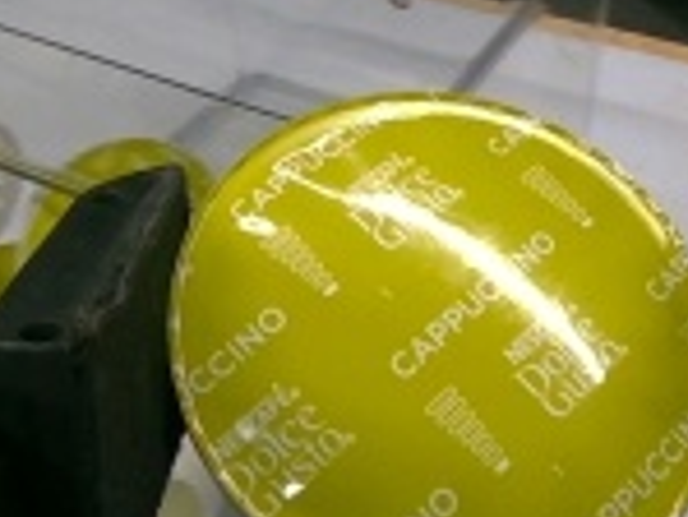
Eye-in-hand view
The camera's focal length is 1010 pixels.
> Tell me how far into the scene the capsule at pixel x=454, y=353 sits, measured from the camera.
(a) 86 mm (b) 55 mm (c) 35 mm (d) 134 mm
a
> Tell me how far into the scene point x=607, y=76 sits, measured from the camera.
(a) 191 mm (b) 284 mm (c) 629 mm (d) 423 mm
d
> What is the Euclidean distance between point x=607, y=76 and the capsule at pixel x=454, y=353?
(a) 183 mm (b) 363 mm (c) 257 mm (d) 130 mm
b
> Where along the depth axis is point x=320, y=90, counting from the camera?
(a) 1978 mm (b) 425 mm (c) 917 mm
b
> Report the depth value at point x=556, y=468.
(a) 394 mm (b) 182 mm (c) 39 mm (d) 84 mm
d
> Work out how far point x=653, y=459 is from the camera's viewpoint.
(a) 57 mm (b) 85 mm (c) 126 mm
b
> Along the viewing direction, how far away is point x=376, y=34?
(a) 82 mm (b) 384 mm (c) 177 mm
b
